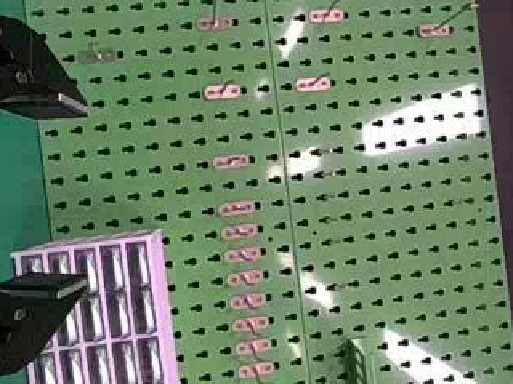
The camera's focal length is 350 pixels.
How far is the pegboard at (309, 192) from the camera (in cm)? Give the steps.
Actual size ≈ 99.2 cm
Endpoints: (48, 192), (496, 192)
Size in the image = 496 − 48 = 448 px
Distance from the camera = focal length × actual size / size in the image = 350 × 99.2 / 448 = 77.5 cm
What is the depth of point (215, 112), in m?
0.734
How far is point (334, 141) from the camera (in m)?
0.760
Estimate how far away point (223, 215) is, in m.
0.733
